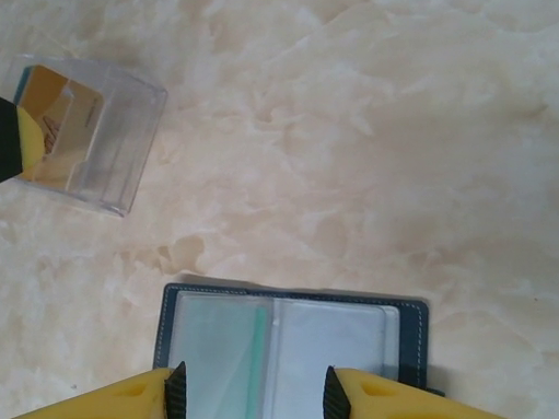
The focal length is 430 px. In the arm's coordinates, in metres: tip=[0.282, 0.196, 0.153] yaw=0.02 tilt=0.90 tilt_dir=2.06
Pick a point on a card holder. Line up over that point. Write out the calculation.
Card holder: pixel (257, 348)
Going straight down, the gripper lands at: (396, 377)
Gap right in the image ≈ -0.073 m
Gap up in the image ≈ 0.015 m
Image right, in the arm's axes = (cos(yaw), sin(yaw)) = (cos(0.02), sin(0.02)) = (1.000, 0.020)
Image up, in the arm's axes = (-sin(yaw), cos(yaw)) = (-0.020, 1.000)
Move = gap right × image right + gap up × image up = -0.073 × (1.000, 0.020) + 0.015 × (-0.020, 1.000) = (-0.073, 0.014) m
Target = tip + move = (0.282, 0.196) + (-0.073, 0.014) = (0.209, 0.210) m
Distance to move = √((-0.073)² + 0.014²) = 0.074 m
Lined up already (within 0.02 m)? 0.074 ≥ 0.02, so no
